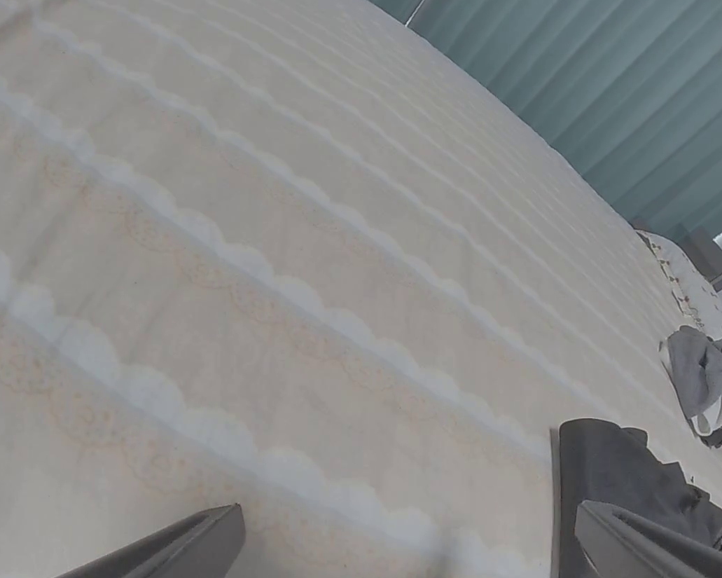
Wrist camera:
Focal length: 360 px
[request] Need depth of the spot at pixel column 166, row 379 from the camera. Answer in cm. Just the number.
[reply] 12.0
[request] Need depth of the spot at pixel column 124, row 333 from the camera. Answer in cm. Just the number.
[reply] 12.1
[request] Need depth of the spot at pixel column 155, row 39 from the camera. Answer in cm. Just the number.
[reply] 25.2
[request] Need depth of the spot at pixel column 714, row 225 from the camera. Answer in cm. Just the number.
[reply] 127.9
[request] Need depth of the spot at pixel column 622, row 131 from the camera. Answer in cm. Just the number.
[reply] 125.0
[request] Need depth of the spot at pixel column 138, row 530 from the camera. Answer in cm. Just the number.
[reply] 8.5
